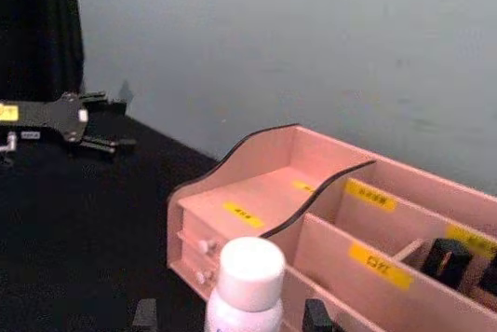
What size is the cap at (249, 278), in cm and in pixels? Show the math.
Physical size ≈ 4.0 cm
Edges: (245, 311), (255, 238)
Size in the image = √((255 - 245)² + (311 - 238)²) = 74 px
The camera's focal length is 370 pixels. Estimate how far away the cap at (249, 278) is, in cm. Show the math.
Depth = focal length · physical size / size in the image = 370 · 4.0 / 74 = 20.0 cm
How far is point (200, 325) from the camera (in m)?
0.336
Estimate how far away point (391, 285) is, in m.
0.273
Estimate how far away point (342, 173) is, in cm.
34.1
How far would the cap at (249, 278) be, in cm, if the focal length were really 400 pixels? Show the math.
Depth = focal length · physical size / size in the image = 400 · 4.0 / 74 = 21.6 cm
